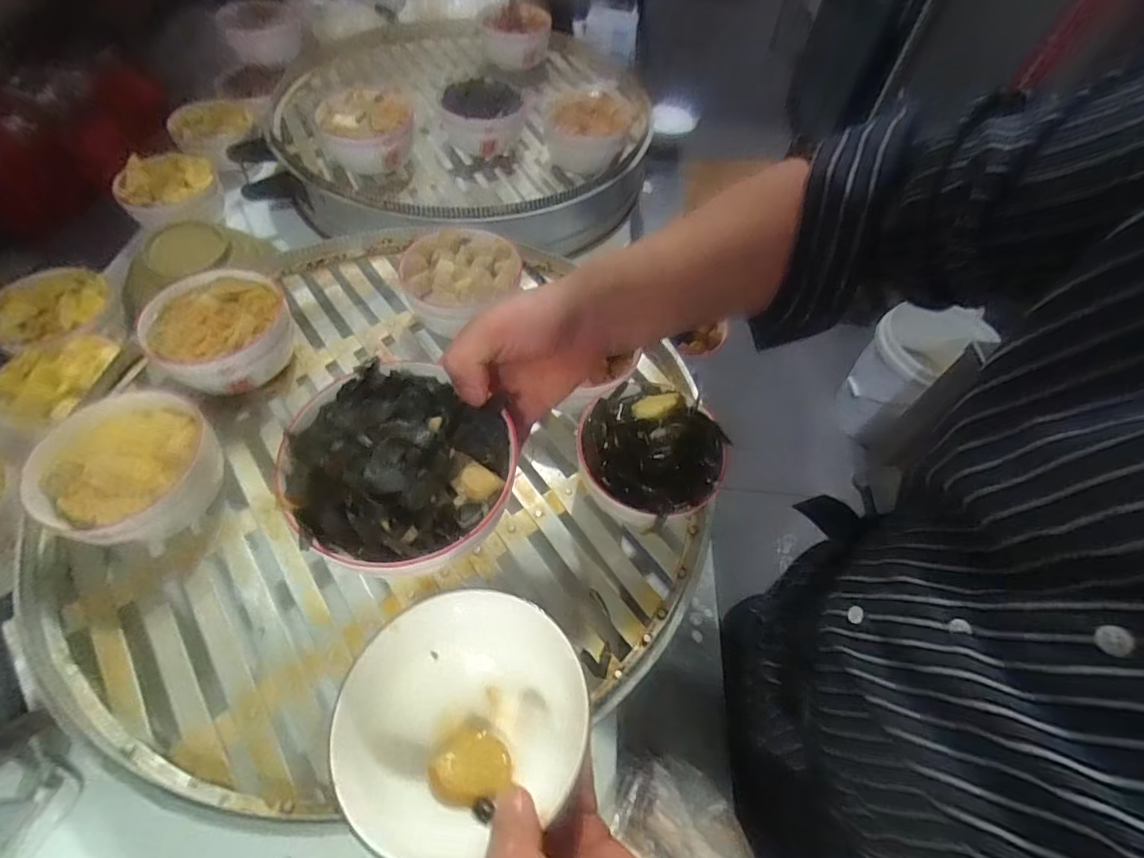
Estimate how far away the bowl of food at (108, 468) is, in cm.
45.5
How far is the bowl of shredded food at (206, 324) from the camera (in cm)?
54.6
